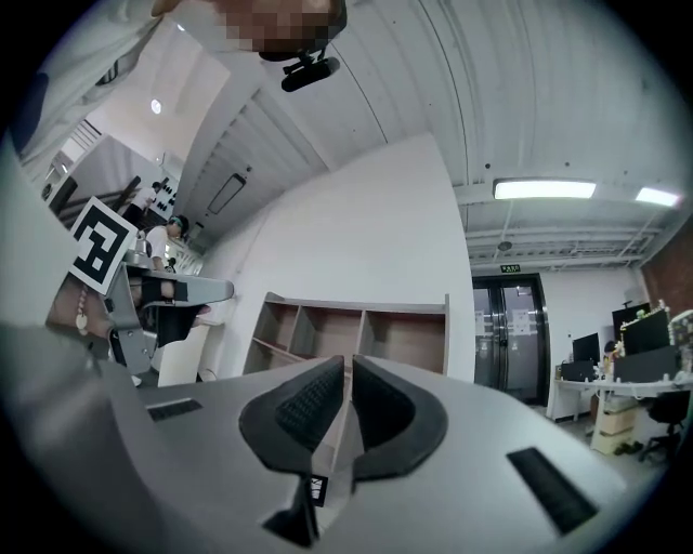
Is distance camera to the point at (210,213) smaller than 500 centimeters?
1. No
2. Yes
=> 2
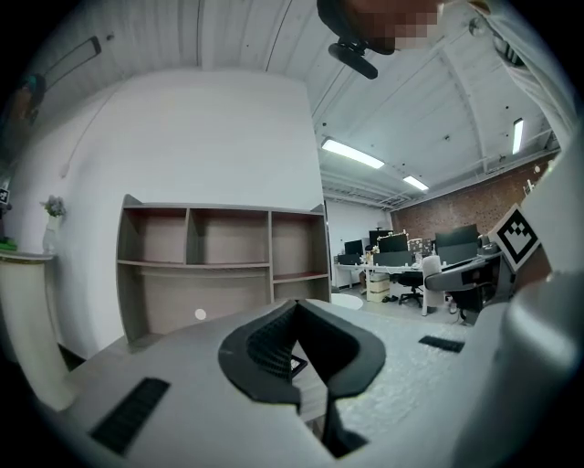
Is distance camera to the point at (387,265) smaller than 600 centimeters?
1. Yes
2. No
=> 1
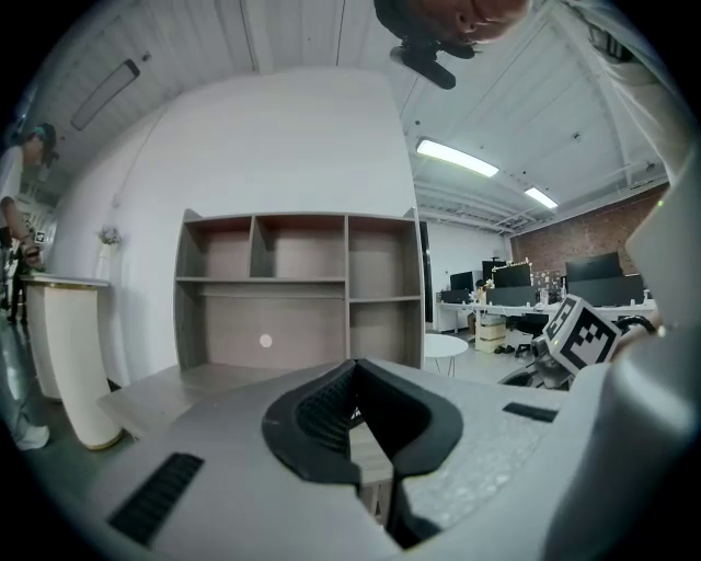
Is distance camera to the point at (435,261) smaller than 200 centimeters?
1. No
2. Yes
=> 1
